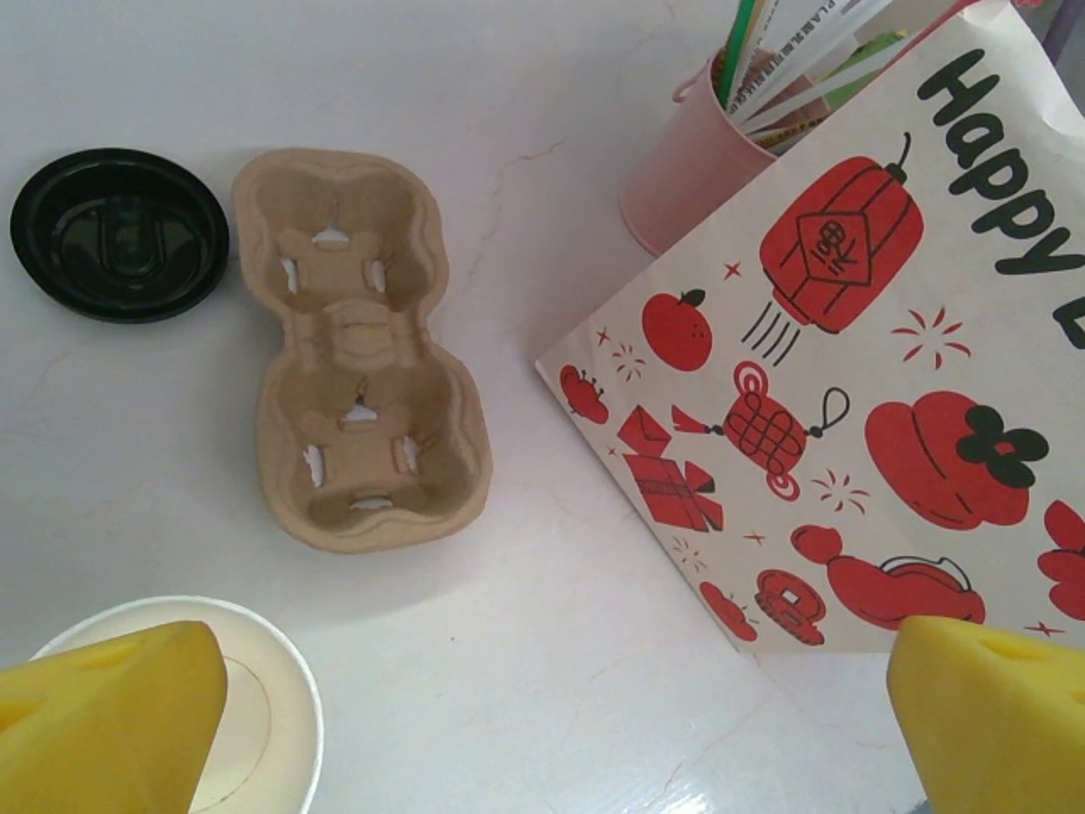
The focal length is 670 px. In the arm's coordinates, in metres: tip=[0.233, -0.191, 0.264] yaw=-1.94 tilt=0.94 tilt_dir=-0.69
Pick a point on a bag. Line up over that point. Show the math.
Bag: at (845, 423)
Where the gripper would land: (342, 695)
Offset right in the image ≈ 0.154 m
Offset up in the image ≈ 0.090 m
Image right, in the arm's axes = (cos(yaw), sin(yaw)) = (cos(-1.94), sin(-1.94)) = (-0.361, -0.933)
Image up, in the arm's axes = (-sin(yaw), cos(yaw)) = (0.933, -0.361)
Move = offset right · image right + offset up · image up = 0.154 · (-0.361, -0.933) + 0.090 · (0.933, -0.361) = (0.028, -0.176) m
New position = tip + move = (0.233, -0.191) + (0.028, -0.176) = (0.261, -0.367) m
Length of the move = √(0.028² + (-0.176)²) = 0.178 m
Lined up before the move (within 0.02 m)? 0.178 ≥ 0.02, so no
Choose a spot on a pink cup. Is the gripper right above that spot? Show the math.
Pink cup: at (702, 160)
Where the gripper would land: (342, 695)
Offset right in the image ≈ 0.167 m
Offset up in the image ≈ 0.293 m
Image right, in the arm's axes = (cos(yaw), sin(yaw)) = (cos(-1.94), sin(-1.94)) = (-0.361, -0.933)
Image up, in the arm's axes = (-sin(yaw), cos(yaw)) = (0.933, -0.361)
Move = offset right · image right + offset up · image up = 0.167 · (-0.361, -0.933) + 0.293 · (0.933, -0.361) = (0.213, -0.262) m
New position = tip + move = (0.233, -0.191) + (0.213, -0.262) = (0.446, -0.453) m
Length of the move = √(0.213² + (-0.262)²) = 0.338 m
Lined up (within 0.02 m)? 0.338 ≥ 0.02, so no
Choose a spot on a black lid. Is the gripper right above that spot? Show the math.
Black lid: at (119, 233)
Where the gripper would land: (342, 695)
Offset right in the image ≈ -0.135 m
Offset up in the image ≈ 0.213 m
Image right, in the arm's axes = (cos(yaw), sin(yaw)) = (cos(-1.94), sin(-1.94)) = (-0.361, -0.933)
Image up, in the arm's axes = (-sin(yaw), cos(yaw)) = (0.933, -0.361)
Move = offset right · image right + offset up · image up = -0.135 · (-0.361, -0.933) + 0.213 · (0.933, -0.361) = (0.247, 0.049) m
New position = tip + move = (0.233, -0.191) + (0.247, 0.049) = (0.480, -0.142) m
Length of the move = √(0.247² + 0.049²) = 0.252 m
Lined up (within 0.02 m)? 0.252 ≥ 0.02, so no
